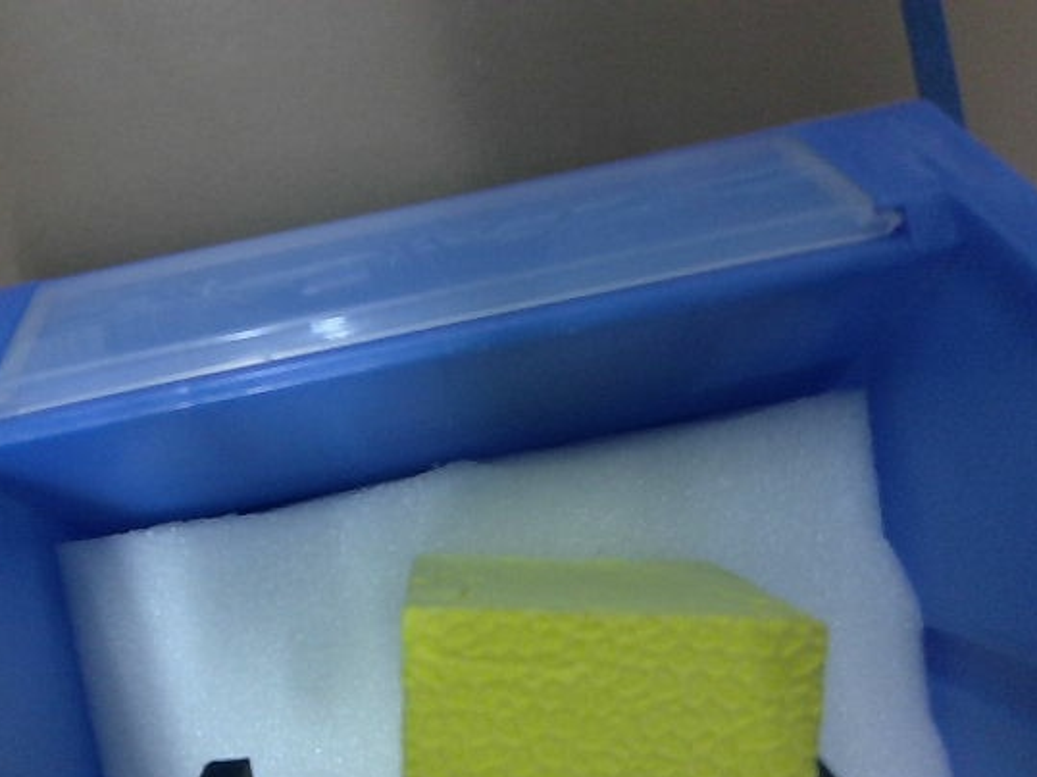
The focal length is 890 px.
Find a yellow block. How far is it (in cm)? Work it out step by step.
Location: (612, 743)
Opposite edges: (403, 740), (818, 745)
Apparent span = sqrt((818 - 403)^2 + (745 - 740)^2) = 415 px
True span ≈ 5.7 cm
Distance from the camera = focal length * true span / apparent span = 890 * 5.7 / 415 = 12.2 cm
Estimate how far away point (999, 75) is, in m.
0.215
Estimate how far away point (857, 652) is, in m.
0.185
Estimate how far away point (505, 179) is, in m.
0.218
